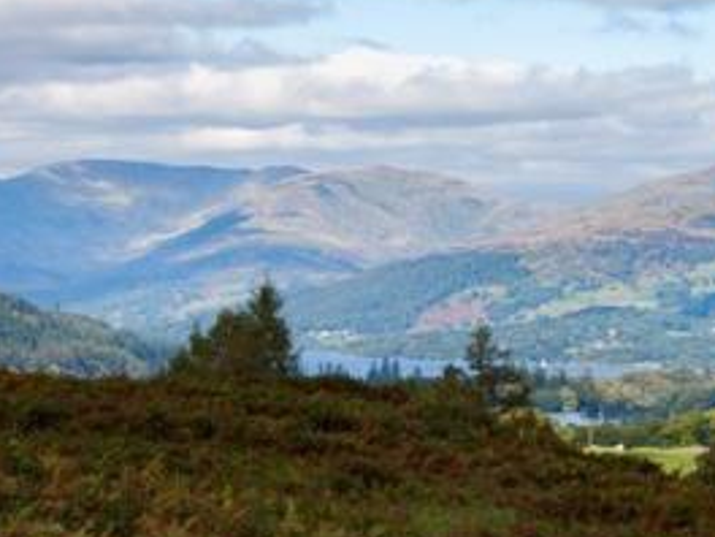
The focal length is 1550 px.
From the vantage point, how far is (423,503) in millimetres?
21016

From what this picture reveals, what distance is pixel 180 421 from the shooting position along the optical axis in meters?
23.8

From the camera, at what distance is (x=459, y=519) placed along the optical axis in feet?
65.6

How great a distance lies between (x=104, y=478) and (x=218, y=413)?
21.2 ft

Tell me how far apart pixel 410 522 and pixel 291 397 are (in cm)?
835

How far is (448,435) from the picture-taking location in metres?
26.1

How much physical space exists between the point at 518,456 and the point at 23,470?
9.43 m

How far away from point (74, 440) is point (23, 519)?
5591 mm

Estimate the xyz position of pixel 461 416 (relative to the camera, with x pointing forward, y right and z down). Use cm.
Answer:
(2745, 186, 262)

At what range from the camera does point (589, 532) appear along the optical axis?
19.7 m

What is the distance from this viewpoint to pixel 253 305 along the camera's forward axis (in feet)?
240

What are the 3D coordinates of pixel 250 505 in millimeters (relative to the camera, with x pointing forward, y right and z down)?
(18049, -1225, 2736)

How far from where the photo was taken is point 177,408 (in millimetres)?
24643

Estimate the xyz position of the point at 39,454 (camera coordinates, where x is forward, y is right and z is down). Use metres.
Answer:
(18.96, -3.82, 2.23)

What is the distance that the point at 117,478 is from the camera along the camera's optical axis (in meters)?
18.6

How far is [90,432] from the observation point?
2267cm

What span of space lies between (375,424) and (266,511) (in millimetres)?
7604
